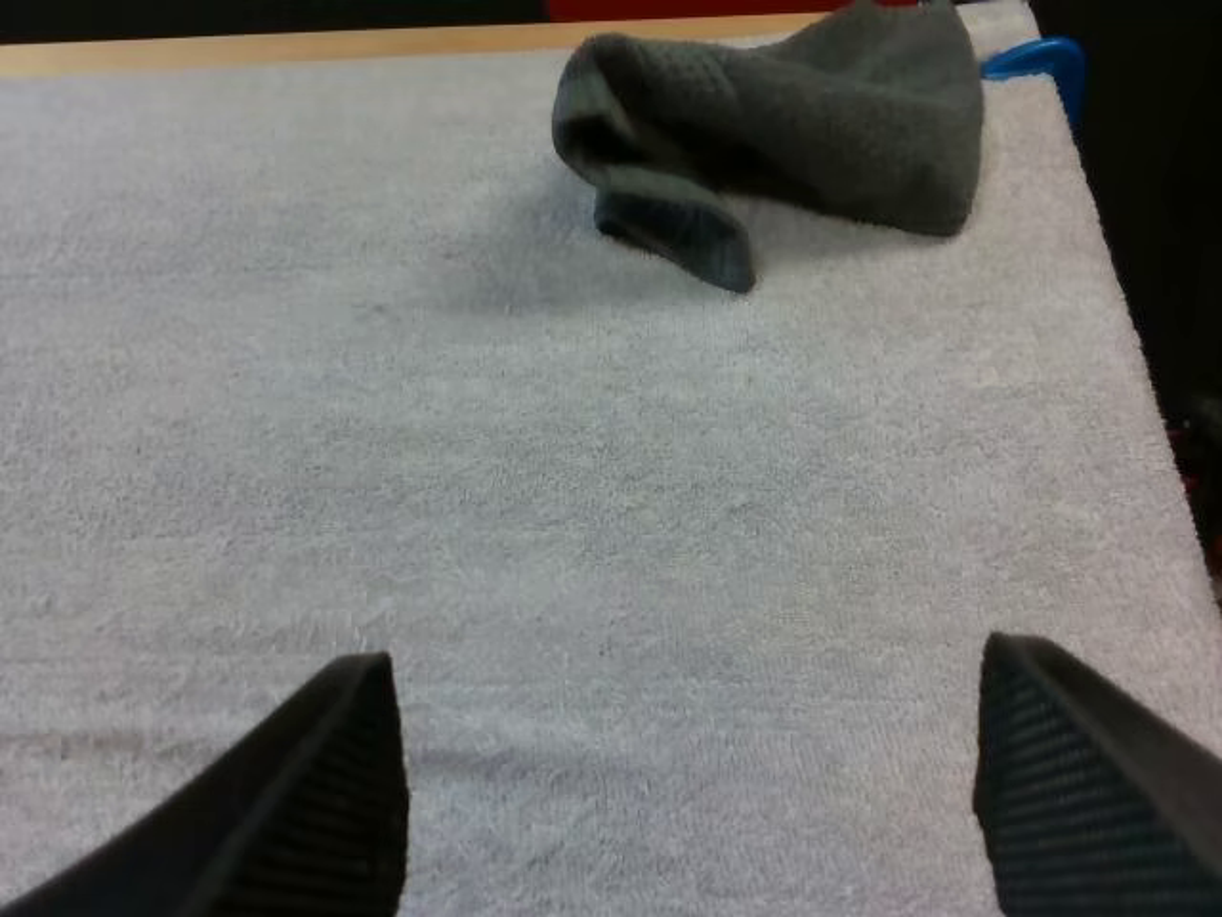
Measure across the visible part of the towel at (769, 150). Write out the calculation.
True size: about 18.5 cm
Endpoints: (581, 175), (981, 122)
Size in the image = sqrt((981 - 581)^2 + (175 - 122)^2) = 403 px
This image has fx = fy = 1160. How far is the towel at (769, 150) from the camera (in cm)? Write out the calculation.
Distance = focal length * true size / size in the image = 1160 * 18.5 / 403 = 53.3 cm
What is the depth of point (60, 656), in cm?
40.4
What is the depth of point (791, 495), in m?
0.424
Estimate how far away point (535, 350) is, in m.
0.492
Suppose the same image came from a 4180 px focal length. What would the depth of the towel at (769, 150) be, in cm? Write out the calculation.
Distance = focal length * true size / size in the image = 4180 * 18.5 / 403 = 191.9 cm
